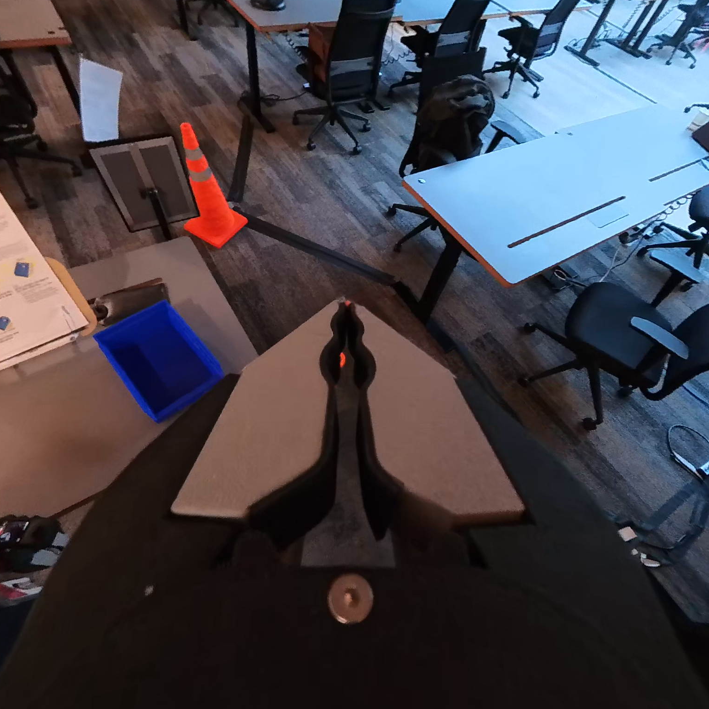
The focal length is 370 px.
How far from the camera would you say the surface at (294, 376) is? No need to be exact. Estimated at 4 inches.
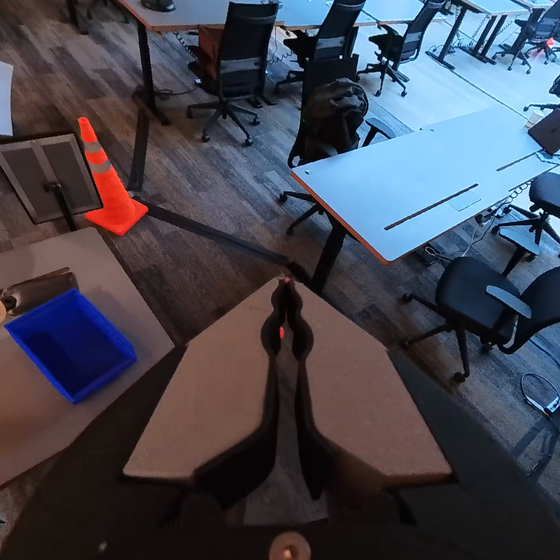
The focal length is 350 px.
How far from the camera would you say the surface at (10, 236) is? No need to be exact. Estimated at 88 inches.
